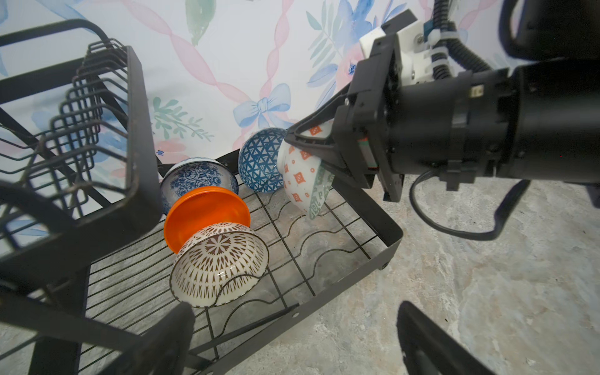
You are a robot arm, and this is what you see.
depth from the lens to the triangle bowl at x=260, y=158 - 41.0 centimeters
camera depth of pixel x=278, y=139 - 39.8 centimeters
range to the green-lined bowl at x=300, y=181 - 19.8 centimeters
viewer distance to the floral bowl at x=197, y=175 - 36.7 centimeters
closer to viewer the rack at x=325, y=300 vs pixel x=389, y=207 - the rack at x=325, y=300
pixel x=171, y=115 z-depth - 41.2 centimeters
